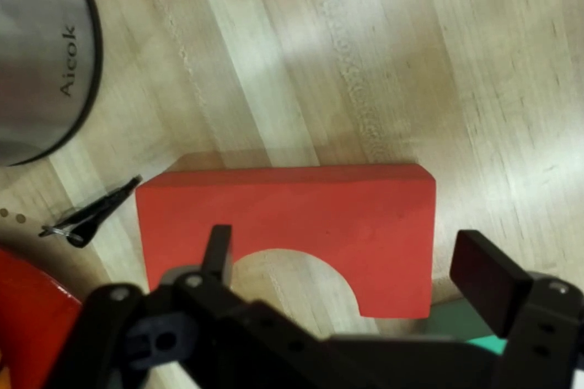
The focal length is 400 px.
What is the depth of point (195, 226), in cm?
21.3
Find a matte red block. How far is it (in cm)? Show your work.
Position in the image: (313, 215)
Opposite edges: (142, 241), (432, 241)
Span in the image = 432 - 142 = 290 px
True span ~ 15.1 cm
Depth = focal length * true span / span in the image = 400 * 15.1 / 290 = 20.8 cm
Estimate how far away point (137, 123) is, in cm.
24.1
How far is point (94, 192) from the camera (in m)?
0.259
